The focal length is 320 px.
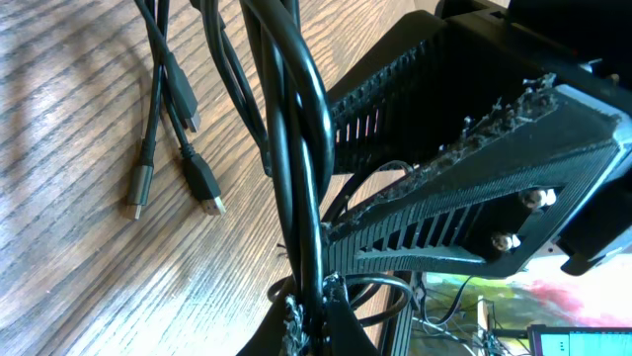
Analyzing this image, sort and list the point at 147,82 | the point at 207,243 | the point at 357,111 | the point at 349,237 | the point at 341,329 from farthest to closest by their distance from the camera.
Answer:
the point at 207,243 → the point at 147,82 → the point at 357,111 → the point at 349,237 → the point at 341,329

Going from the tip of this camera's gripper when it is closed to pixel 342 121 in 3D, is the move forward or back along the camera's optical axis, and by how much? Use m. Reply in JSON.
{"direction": "forward", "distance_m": 0.019}

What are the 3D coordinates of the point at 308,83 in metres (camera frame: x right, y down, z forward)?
(-0.002, -0.020, 0.067)

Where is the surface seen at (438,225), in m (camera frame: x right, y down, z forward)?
(0.037, 0.014, 0.096)

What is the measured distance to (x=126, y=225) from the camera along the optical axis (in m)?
0.165

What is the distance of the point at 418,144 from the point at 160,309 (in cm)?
16.1

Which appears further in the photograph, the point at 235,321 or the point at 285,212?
the point at 235,321

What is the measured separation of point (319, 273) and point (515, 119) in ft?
0.202

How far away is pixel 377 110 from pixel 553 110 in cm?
5.5

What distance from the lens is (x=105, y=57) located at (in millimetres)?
163

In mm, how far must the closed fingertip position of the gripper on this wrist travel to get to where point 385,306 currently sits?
396

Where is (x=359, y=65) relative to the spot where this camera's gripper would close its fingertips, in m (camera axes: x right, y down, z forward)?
(0.016, -0.073, 0.017)

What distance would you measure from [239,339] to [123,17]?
0.696ft

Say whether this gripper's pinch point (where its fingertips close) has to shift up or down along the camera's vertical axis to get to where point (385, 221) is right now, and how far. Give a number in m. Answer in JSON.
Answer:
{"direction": "up", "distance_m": 0.023}

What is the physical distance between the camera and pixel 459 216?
0.312 feet

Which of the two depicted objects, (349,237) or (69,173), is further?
(69,173)

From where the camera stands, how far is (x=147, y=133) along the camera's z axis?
17.4 centimetres

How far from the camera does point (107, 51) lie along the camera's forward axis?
0.164 meters

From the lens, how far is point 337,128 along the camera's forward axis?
0.114 metres

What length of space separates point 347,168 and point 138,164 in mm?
114

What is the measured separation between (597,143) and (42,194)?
0.192 metres

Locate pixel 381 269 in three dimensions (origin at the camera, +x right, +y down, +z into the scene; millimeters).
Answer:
(20, 28, 98)

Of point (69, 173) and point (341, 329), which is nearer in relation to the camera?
point (341, 329)

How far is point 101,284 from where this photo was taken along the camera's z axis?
0.152 metres

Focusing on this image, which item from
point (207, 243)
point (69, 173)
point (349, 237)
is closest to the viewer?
point (349, 237)

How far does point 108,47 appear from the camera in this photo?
0.539 feet

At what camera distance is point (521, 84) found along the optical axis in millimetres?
93
